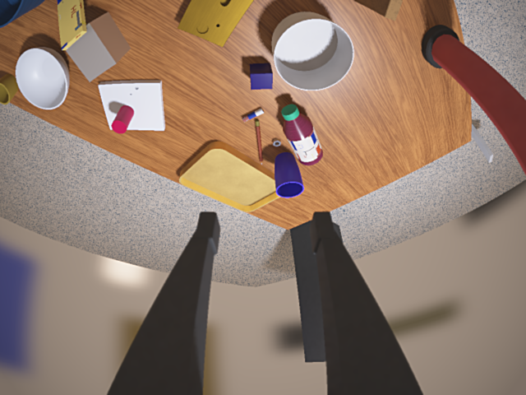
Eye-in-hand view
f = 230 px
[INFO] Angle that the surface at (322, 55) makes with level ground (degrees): 0
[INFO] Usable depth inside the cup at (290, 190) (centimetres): 9
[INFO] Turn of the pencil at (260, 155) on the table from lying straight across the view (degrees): 86
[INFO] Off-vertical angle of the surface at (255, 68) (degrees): 0
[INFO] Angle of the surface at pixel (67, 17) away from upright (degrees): 56
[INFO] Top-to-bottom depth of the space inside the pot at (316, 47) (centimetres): 6
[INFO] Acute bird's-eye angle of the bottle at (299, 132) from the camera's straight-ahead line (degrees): 23
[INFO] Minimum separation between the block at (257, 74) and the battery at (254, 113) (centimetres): 6
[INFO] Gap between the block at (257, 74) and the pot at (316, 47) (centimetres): 1
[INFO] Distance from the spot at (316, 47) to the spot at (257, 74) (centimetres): 11
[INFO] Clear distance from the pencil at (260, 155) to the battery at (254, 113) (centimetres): 1
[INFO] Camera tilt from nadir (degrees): 58
